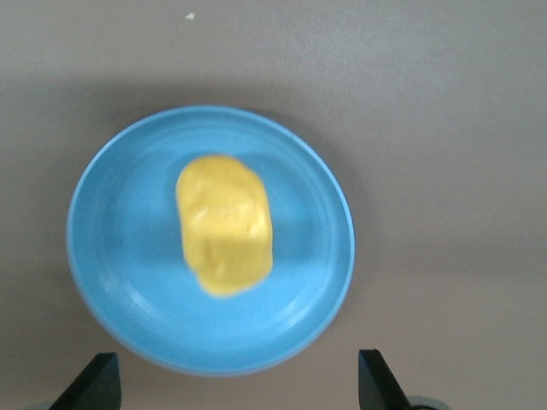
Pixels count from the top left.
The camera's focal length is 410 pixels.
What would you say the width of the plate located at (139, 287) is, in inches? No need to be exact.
The physical width of the plate located at (139, 287) comes out to 8 inches.
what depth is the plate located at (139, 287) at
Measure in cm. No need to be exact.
The z-distance from the camera to the plate located at (139, 287) is 31 centimetres.
